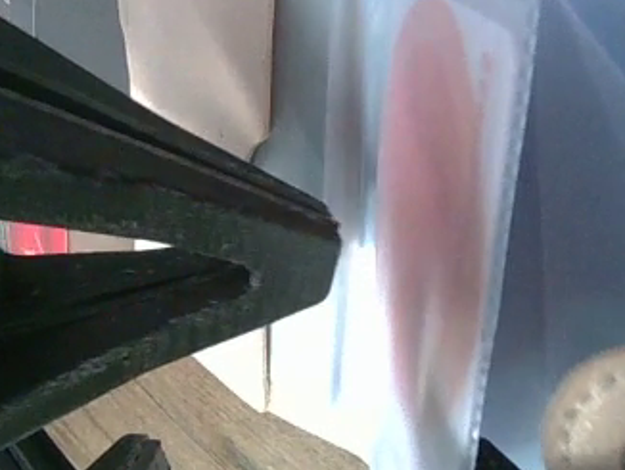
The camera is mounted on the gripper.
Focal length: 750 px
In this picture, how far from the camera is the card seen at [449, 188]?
3.7 in
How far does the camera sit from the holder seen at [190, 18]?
5.9 in
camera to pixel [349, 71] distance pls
4.9 in
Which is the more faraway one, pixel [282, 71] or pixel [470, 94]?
pixel [282, 71]
